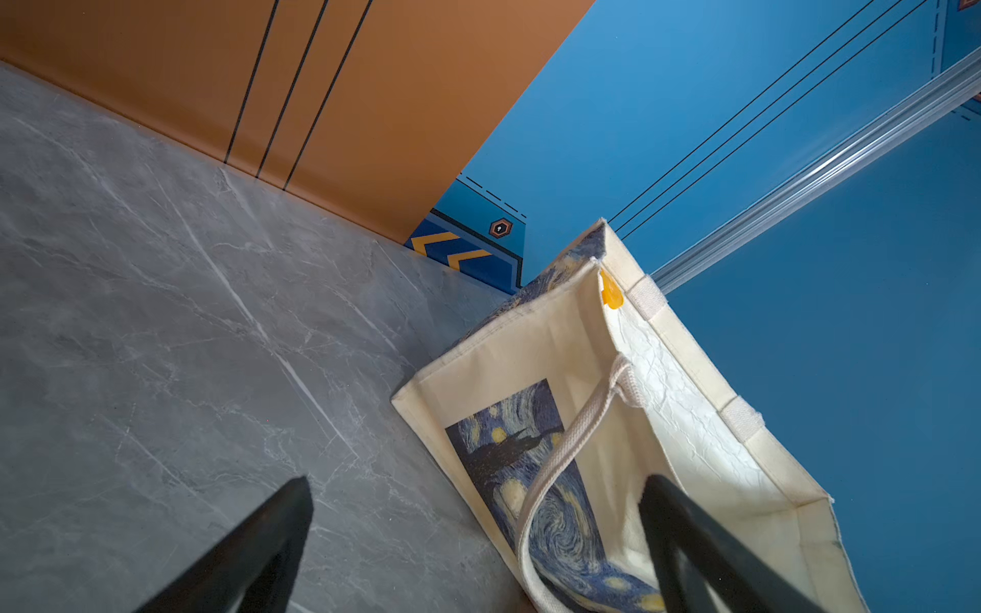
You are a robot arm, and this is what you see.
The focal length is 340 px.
Align with the shopping bag located at (x=526, y=445): left or right? Answer in a sentence.
For the shopping bag located at (x=526, y=445), it's right.

Tell me whether the jaws would still fall short of the shopping bag located at (x=526, y=445) once pushed 8.9 cm along their axis. Answer yes or no.
yes

